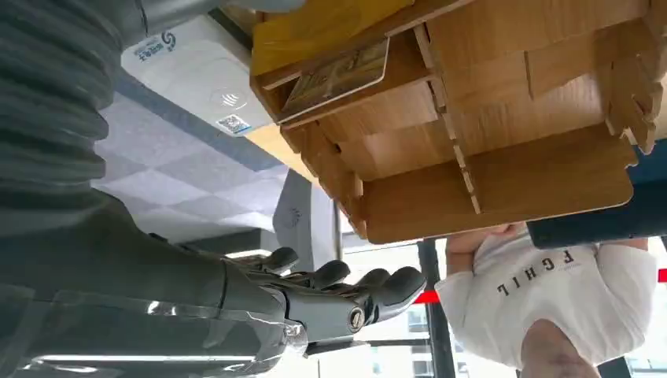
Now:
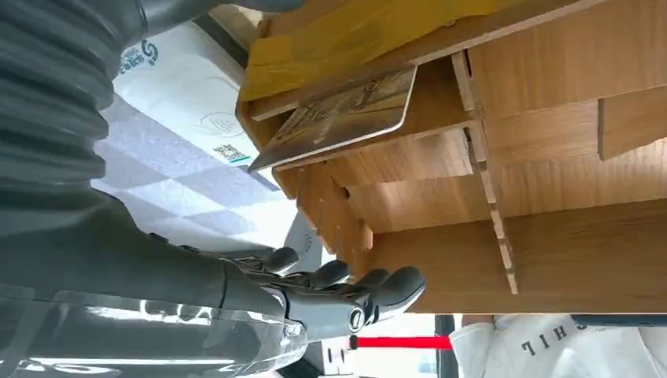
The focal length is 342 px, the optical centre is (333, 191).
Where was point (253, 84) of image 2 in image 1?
[261, 61]
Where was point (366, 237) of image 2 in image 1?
[357, 186]
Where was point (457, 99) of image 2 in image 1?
[419, 61]
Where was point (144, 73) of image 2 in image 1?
[162, 59]
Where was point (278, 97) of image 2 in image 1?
[283, 69]
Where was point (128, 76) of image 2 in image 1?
[148, 63]
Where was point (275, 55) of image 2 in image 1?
[276, 36]
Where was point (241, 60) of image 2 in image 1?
[245, 42]
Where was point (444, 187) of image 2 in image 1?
[417, 133]
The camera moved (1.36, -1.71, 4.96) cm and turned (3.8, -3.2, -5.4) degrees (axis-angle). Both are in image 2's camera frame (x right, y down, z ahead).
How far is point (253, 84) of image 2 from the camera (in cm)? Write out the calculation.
In image 1: (261, 61)
Lens distortion: small
Without the rotation = (261, 61) rotated by (-3.8, 3.2, 5.4) degrees = (293, 82)
Shift in x = 293 - 253 = 40 px
Pixels from centre = 293 - 333 = -40 px
Depth = (focal length × move right - pixels from centre × move ahead) / shift = (342 × 1.36 - (-40) × 4.96) / 40 = (465.12 - (-198.4)) / 40 = 663.52 / 40 = 16.6 cm
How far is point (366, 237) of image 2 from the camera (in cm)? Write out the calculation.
In image 1: (357, 186)
Lens distortion: small
Without the rotation = (357, 186) rotated by (-3.8, 3.2, 5.4) degrees = (376, 212)
Shift in y = 212 - 237 = -25 px
Pixels from centre = 212 - 191 = 21 px
Depth = (focal length × move down - pixels from centre × move ahead) / shift = (342 × (-1.71) - 21 × 4.96) / (-25) = (-584.82 - 104.16) / (-25) = -688.98 / (-25) = 27.6 cm
